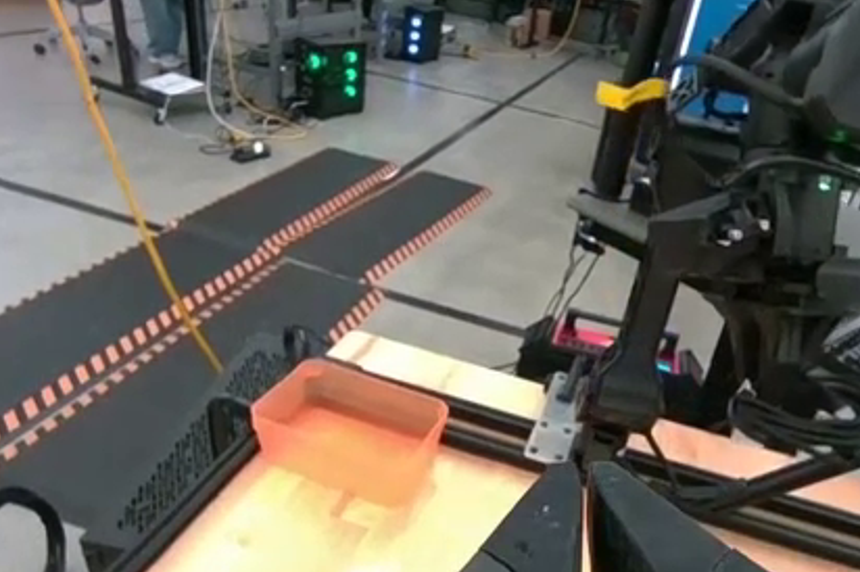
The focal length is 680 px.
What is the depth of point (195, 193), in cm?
321.5
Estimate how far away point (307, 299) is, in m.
2.620
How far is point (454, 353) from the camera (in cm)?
249.5
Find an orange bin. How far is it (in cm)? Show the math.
Pixel: (349, 429)
Opposite edges: (260, 399), (433, 460)
Span in the image = √((433 − 260)² + (460 − 399)²) = 183 px
Physical span ≈ 19.6 cm
Distance = focal length × physical span / span in the image = 680 × 19.6 / 183 = 72.8 cm
